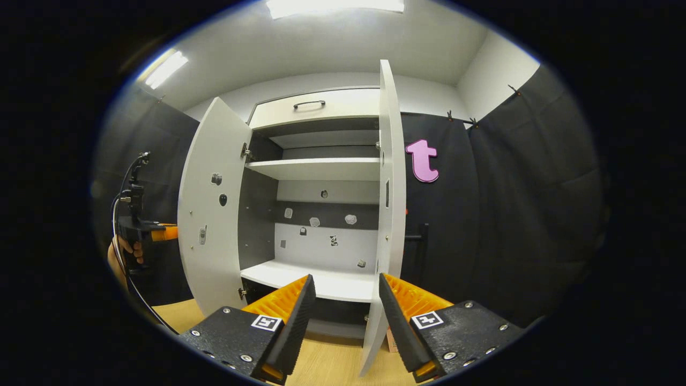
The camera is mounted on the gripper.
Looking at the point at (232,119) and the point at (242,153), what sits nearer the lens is the point at (232,119).
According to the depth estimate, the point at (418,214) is 0.831 m from the camera.
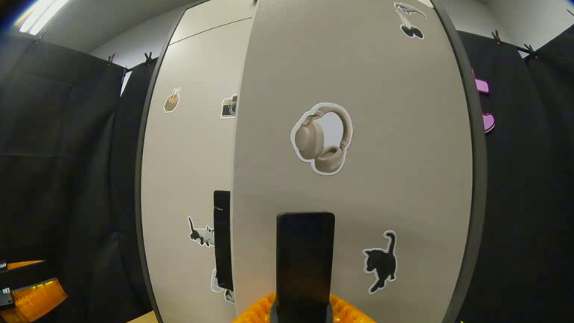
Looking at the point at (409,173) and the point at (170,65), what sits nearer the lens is the point at (409,173).
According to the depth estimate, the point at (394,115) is 0.185 m from the camera.
